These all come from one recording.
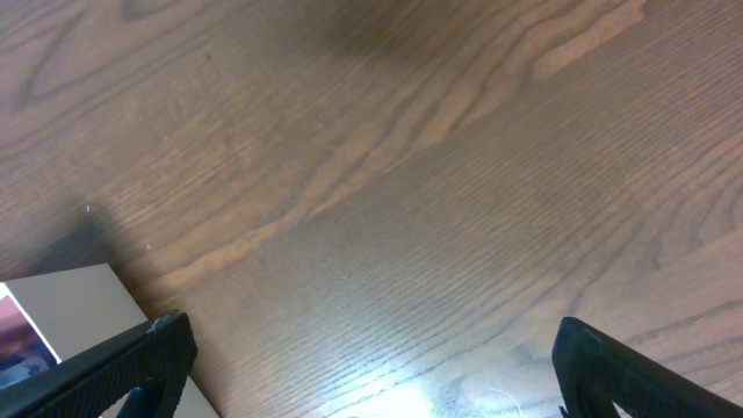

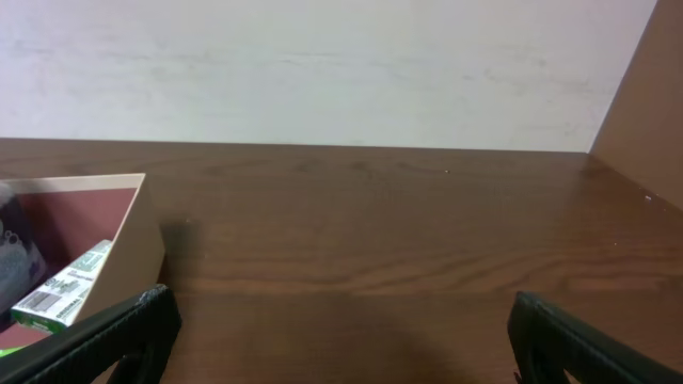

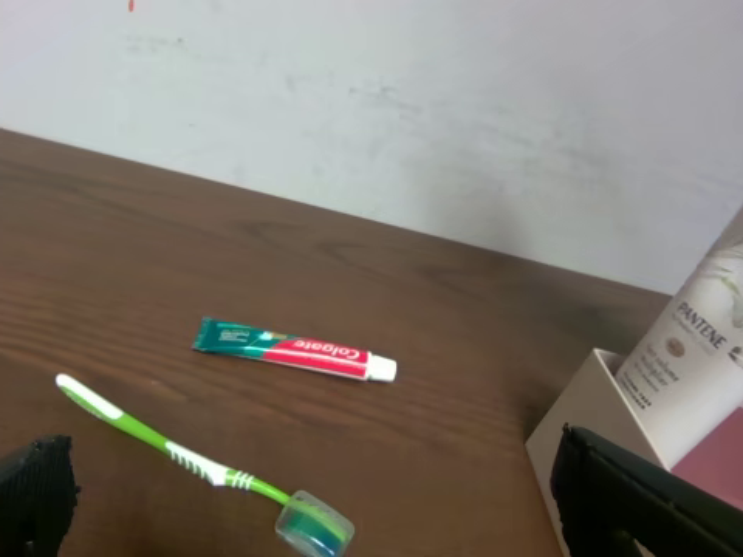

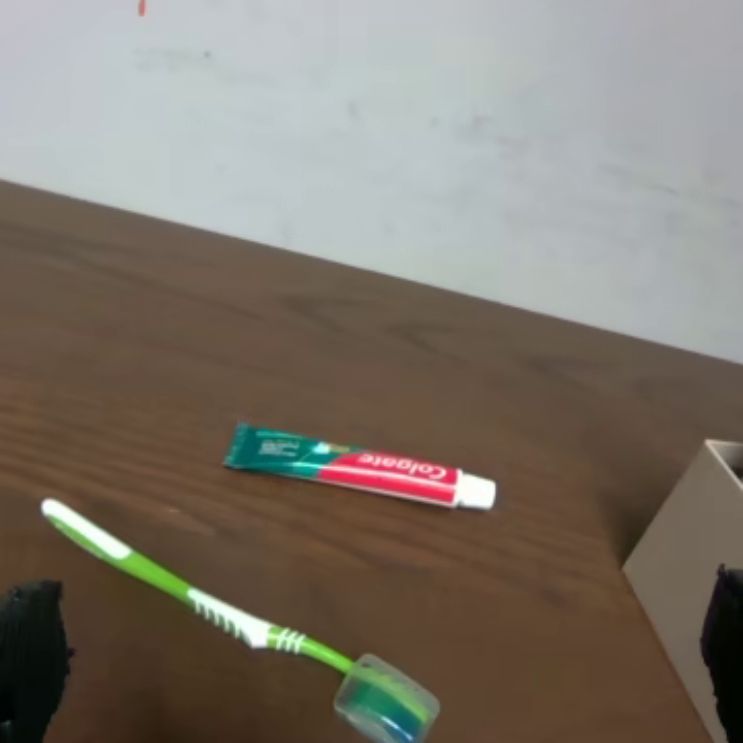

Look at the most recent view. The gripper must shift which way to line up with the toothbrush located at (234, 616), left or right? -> In the photo, the toothbrush located at (234, 616) is found to the left of the gripper.
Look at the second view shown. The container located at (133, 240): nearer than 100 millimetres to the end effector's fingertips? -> no
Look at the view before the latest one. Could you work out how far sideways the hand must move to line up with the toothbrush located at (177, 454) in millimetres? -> The left/right displacement of the toothbrush located at (177, 454) relative to the tool tip is 69 millimetres to the left.
